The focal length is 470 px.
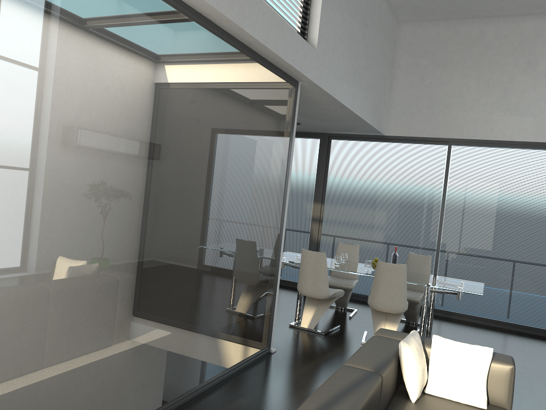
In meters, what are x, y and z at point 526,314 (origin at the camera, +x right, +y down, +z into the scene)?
(3.59, 1.55, 6.70)

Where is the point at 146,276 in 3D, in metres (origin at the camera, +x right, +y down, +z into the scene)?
(-0.78, 0.44, 2.90)

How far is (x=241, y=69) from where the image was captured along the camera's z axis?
3657 millimetres

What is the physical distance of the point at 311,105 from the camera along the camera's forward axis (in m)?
5.79

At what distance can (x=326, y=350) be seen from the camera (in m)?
4.97

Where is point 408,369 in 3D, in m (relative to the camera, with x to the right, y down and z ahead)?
(0.84, 1.01, 2.92)

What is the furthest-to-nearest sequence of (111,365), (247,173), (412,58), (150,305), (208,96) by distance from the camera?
(412,58)
(247,173)
(208,96)
(150,305)
(111,365)

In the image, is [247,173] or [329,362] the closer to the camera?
[247,173]

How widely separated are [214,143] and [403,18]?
5.25 m

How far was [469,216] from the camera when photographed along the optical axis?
7.04 metres

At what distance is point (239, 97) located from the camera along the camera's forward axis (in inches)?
145

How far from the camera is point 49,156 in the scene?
219 centimetres

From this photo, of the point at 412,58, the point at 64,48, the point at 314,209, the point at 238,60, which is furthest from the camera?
the point at 314,209

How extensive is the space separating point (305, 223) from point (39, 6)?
21.1ft

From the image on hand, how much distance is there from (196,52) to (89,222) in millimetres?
1360

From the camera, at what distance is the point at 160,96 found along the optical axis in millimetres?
2843

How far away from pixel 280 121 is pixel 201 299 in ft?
5.97

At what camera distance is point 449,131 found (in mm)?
7200

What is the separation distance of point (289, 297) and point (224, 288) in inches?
148

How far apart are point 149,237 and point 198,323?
93 centimetres

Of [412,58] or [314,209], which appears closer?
[412,58]

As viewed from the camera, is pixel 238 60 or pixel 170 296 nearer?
pixel 170 296

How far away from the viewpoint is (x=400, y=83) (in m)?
7.53
